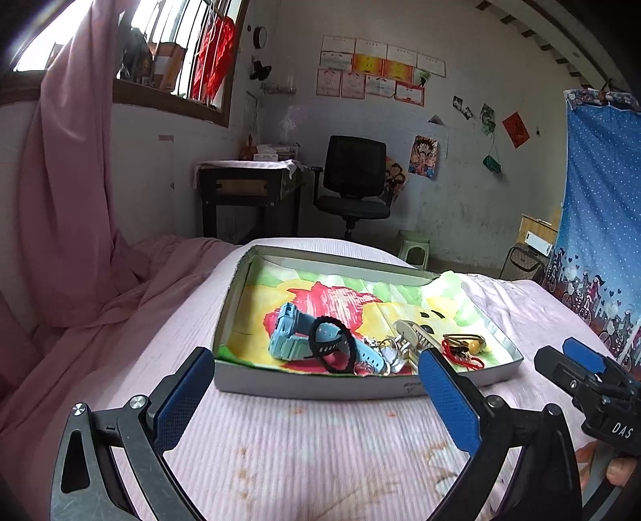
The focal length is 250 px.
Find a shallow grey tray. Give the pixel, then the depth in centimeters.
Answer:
[313,386], 17.1 centimeters

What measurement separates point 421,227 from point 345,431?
2.274 m

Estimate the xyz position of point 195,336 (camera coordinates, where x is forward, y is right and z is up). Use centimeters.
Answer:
(23.3, -12.7, -6.0)

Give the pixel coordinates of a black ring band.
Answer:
[332, 350]

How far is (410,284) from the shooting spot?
42.5 cm

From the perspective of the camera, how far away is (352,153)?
1.674 meters

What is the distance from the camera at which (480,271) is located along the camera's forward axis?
220.3cm

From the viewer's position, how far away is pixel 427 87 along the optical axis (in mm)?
1538

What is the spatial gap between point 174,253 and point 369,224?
5.807 ft

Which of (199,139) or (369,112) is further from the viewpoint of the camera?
(369,112)

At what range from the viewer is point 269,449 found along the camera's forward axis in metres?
0.133

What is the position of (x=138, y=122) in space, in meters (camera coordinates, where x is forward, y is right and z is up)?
(0.473, -0.528, 0.465)

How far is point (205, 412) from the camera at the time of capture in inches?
5.93

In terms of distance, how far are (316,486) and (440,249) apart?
246.5 cm

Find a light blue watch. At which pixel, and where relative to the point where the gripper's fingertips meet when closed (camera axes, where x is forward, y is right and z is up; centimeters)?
(287, 336), offset (6.0, -2.3, -1.1)

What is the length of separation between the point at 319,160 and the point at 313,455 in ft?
6.834

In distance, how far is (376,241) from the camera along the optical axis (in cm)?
218.7

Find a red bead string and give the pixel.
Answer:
(460,356)

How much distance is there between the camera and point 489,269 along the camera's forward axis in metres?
2.248

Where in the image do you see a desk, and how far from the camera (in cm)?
[248,192], 95.7 cm

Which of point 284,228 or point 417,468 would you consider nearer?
point 417,468

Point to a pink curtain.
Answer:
(67, 200)

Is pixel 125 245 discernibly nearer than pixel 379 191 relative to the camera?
Yes
